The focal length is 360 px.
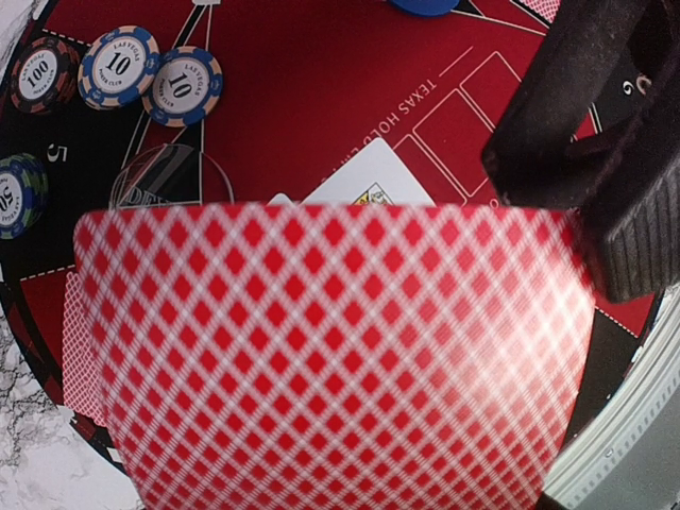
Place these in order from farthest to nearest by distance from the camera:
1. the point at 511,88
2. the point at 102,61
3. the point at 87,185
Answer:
the point at 511,88 > the point at 87,185 > the point at 102,61

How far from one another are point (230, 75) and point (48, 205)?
115mm

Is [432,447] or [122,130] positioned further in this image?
[122,130]

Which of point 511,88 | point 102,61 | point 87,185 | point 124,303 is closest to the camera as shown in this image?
point 124,303

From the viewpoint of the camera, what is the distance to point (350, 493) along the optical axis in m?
0.044

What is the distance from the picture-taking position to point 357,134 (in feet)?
0.524

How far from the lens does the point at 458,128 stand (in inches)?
6.55

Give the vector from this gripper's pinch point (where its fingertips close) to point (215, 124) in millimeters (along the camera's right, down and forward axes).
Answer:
(-61, -116, 55)

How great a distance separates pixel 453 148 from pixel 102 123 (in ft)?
0.573

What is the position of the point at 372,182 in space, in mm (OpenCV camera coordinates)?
(12, -37, 165)

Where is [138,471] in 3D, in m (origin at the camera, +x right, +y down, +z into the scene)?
(-0.031, 0.031, 0.041)

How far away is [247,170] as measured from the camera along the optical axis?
15.5cm

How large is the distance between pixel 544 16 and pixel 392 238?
0.739 feet

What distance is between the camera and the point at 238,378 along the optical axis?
0.039 metres

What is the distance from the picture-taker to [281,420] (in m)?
0.041

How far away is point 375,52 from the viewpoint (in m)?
0.153

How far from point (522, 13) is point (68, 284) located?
29.4 cm

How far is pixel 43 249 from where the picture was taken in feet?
0.468

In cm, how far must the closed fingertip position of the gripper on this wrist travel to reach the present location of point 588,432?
27.1

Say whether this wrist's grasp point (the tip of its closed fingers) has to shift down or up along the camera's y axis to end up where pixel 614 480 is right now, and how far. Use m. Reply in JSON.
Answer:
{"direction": "down", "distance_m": 0.189}

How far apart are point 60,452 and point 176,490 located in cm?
23.1

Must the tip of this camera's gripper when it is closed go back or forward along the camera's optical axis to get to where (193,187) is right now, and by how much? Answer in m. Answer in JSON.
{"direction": "forward", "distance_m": 0.055}

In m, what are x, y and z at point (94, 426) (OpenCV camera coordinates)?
(-0.153, 0.100, 0.165)

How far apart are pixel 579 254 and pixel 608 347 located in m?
0.254

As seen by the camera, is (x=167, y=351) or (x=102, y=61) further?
(x=102, y=61)

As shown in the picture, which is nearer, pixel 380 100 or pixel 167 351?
pixel 167 351

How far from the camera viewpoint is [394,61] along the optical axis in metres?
0.155
